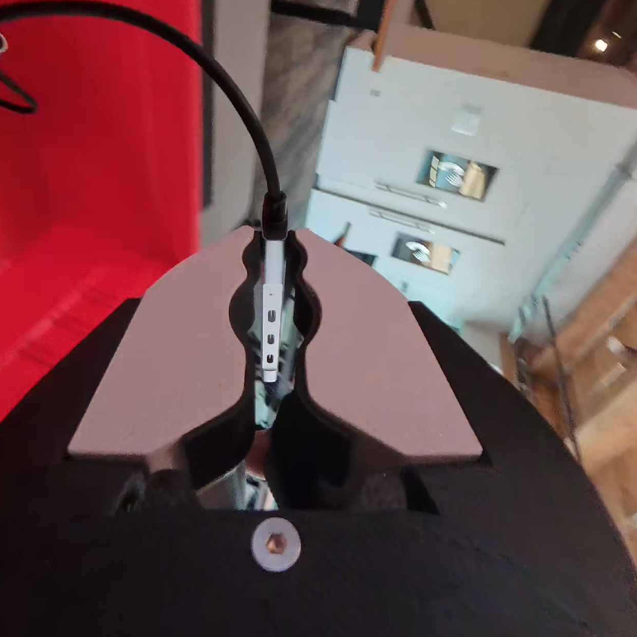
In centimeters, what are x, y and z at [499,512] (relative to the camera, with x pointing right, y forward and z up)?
(2.4, 6.5, -2.6)

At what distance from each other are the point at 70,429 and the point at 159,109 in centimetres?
18.3

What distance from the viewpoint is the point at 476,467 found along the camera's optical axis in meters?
0.07

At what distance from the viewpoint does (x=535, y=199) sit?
15.157 feet

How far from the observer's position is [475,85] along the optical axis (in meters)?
3.99

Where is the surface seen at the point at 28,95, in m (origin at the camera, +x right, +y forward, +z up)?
(-0.146, 0.179, 0.112)

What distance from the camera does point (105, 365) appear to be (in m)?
0.08

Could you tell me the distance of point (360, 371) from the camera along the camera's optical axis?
81mm

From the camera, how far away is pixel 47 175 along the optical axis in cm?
23.1

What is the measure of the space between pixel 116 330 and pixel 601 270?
568.3 cm

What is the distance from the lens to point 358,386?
7.9cm

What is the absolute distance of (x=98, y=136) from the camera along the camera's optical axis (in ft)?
0.68

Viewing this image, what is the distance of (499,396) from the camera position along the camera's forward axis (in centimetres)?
8.0

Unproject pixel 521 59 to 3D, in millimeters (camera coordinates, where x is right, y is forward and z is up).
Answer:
(2279, 4593, 2980)
